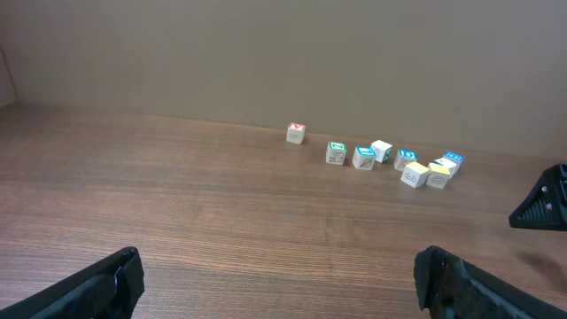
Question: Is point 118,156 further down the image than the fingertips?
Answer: no

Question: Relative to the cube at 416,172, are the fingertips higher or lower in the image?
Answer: lower

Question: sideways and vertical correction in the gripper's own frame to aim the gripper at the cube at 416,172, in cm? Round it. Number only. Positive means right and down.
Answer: [22, 15]

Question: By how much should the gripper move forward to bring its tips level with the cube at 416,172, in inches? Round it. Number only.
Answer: 14

